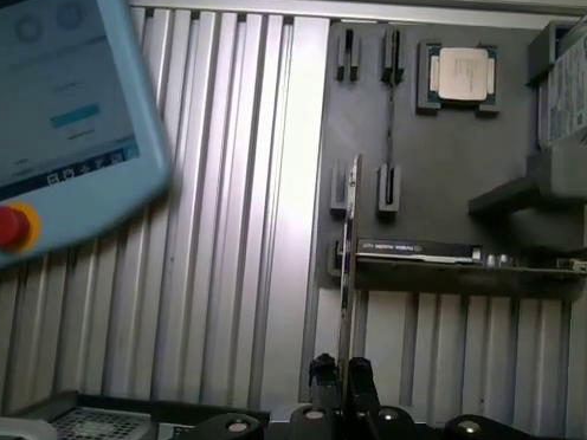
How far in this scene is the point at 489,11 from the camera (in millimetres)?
391

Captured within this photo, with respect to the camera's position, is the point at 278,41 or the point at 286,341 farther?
the point at 278,41

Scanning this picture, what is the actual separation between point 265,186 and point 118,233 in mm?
125

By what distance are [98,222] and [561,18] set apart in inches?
15.92

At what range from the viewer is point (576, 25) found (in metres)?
0.319

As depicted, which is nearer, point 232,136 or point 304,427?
point 304,427

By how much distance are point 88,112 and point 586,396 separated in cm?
43.6

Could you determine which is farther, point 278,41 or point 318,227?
point 278,41

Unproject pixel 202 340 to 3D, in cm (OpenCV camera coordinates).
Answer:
(-7.1, 9.4, 36.3)

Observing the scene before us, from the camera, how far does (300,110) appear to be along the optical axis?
1.262 feet

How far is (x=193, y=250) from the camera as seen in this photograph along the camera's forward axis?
374mm

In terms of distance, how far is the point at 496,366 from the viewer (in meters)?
0.351

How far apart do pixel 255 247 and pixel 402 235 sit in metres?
0.116

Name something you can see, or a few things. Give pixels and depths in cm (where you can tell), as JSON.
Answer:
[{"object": "tray", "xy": [445, 150], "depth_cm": 36.7}, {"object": "stick", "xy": [352, 270]}, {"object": "teach pendant", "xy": [18, 92], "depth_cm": 36.5}, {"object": "square silver processor", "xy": [463, 73], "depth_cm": 36.1}, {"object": "red button", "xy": [4, 225], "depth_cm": 33.2}]

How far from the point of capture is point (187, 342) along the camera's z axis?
1.193ft

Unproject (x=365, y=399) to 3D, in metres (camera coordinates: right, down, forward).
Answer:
(0.019, 0.048, 0.121)

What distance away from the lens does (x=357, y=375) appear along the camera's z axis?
139mm

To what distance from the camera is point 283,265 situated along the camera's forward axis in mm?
369
